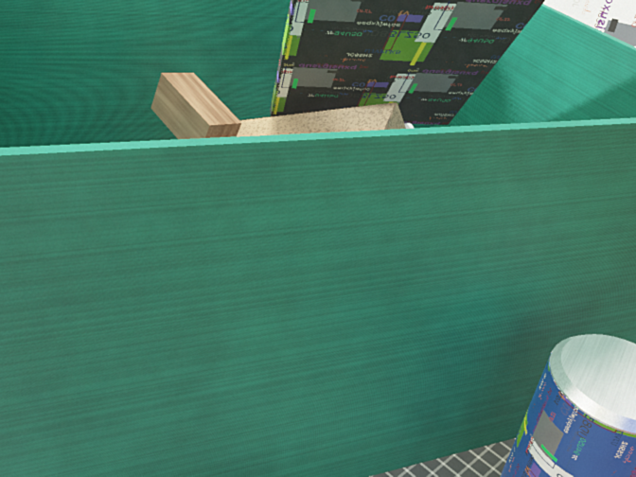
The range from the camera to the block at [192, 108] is 47 centimetres.
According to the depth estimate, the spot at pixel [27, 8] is 48 centimetres from the camera.
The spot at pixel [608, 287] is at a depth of 40 centimetres.
